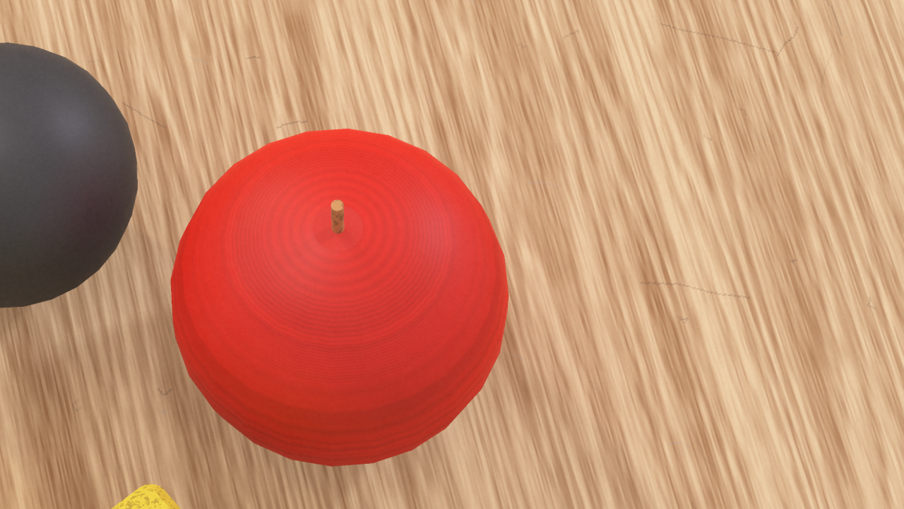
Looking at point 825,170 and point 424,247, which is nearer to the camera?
point 424,247

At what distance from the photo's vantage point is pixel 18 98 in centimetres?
64.6

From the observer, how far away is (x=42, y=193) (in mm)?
644

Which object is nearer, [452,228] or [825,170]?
[452,228]

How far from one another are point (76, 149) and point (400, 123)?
0.09m

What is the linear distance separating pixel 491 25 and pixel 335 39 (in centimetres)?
3.6

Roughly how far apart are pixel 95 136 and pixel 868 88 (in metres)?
0.18

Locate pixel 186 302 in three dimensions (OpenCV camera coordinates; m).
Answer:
(-0.054, 0.010, 0.637)

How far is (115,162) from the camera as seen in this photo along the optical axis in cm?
65.7

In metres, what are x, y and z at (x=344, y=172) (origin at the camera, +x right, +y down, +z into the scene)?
(-0.022, -0.016, 0.632)

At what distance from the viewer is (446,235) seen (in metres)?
0.63

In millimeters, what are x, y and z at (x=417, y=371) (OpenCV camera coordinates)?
(-7, 23, 627)

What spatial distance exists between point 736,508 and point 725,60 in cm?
11.0

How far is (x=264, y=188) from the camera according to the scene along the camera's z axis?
63.3 centimetres

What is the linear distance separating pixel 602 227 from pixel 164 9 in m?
0.11

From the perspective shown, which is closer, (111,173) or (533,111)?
(111,173)

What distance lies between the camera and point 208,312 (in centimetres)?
63.0

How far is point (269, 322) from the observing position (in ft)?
2.04

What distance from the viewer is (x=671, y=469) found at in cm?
67.4

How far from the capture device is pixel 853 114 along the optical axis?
71.3 centimetres

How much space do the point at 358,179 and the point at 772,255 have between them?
4.43 inches
